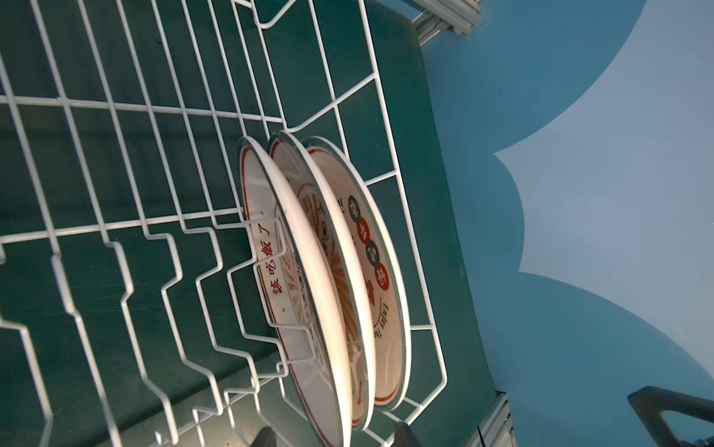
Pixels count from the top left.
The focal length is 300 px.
is pixel (529, 128) further away than 90 centimeters from cam
True or false?
False
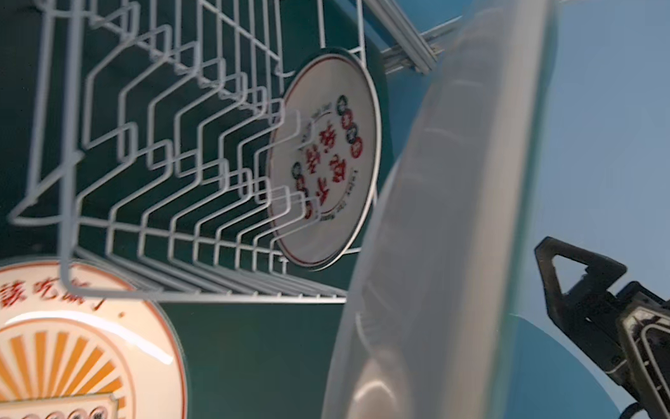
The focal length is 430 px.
is pixel (132, 330) further away than 10 centimeters from cam
True or false?
True
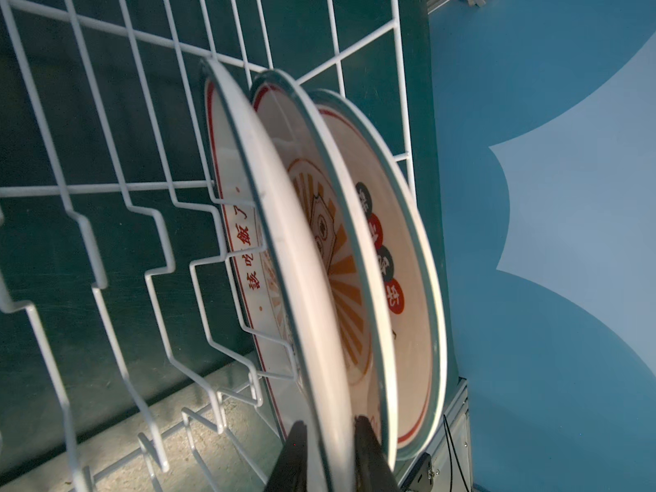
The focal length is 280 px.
is pixel (403, 281) further away than 20 centimeters from cam
True or false?
False
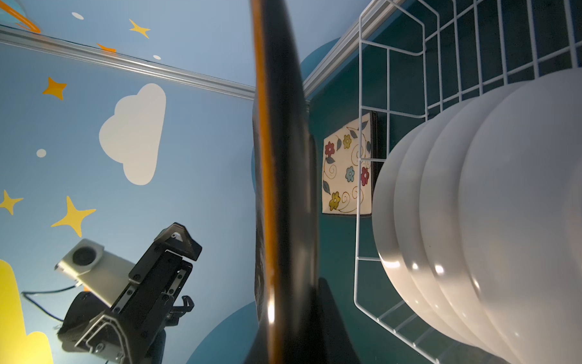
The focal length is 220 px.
is pixel (396, 174) further away than 7.9 centimeters from cam
True or false?
True
